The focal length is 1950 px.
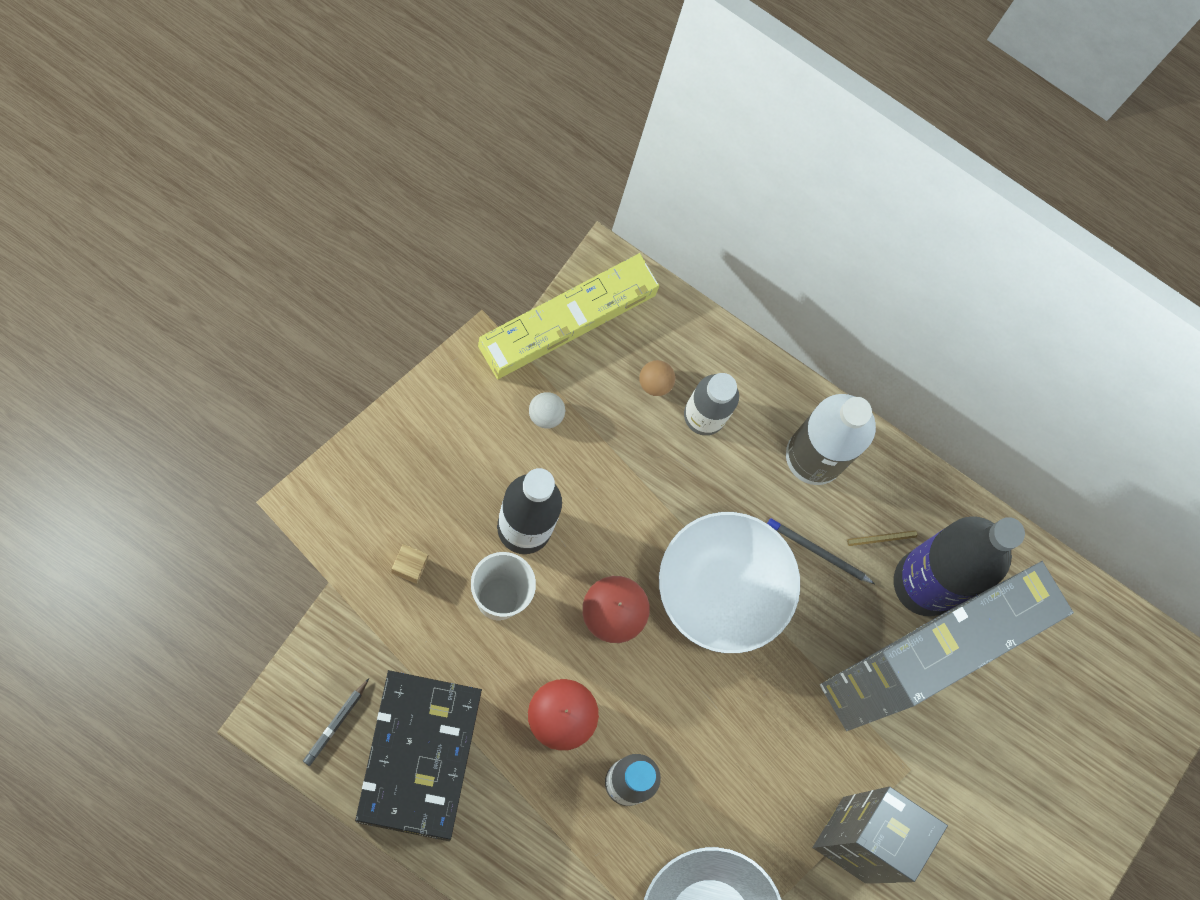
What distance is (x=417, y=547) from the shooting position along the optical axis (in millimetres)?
2106

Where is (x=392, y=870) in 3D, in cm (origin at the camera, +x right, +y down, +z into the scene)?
(-30.8, 62.4, 289.5)

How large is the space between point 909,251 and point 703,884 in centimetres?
69.6

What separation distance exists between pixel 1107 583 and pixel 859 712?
35.7cm

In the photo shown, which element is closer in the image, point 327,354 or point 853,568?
point 853,568

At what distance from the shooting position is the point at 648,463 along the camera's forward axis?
215.3 centimetres

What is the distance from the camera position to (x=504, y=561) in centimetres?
203.4

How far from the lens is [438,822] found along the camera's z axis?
1.98 metres

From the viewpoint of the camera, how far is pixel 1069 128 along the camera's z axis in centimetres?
327.4

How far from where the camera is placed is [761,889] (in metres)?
2.04

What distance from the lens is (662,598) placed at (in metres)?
2.08

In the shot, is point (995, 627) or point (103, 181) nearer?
point (995, 627)

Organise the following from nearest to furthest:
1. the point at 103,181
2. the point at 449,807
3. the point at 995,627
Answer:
the point at 995,627 → the point at 449,807 → the point at 103,181

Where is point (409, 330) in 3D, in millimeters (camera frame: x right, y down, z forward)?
(-301, -189, 3082)

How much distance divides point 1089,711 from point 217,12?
6.045ft

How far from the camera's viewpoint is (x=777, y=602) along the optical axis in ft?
6.94

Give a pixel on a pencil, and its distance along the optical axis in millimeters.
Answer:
(334, 724), 2047 millimeters

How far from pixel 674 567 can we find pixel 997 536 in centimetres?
39.3
